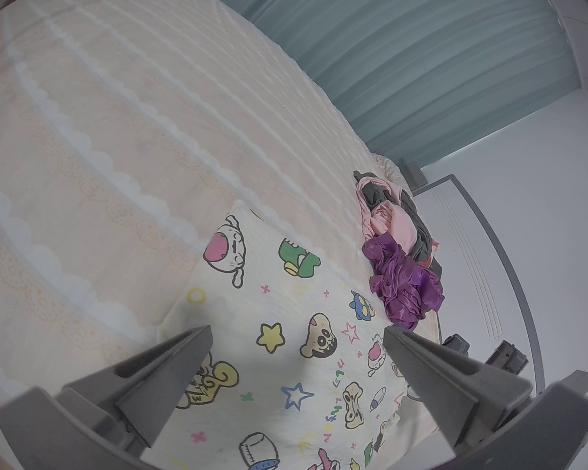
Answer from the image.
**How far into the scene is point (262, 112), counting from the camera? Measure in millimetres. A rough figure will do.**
295 mm

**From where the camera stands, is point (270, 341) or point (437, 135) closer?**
point (270, 341)

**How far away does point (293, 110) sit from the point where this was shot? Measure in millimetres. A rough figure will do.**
412 mm

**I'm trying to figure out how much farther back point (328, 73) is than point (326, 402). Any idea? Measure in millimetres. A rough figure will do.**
917 mm

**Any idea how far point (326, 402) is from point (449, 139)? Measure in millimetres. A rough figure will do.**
1917 mm

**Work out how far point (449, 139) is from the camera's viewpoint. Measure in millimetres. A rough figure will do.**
1192 mm

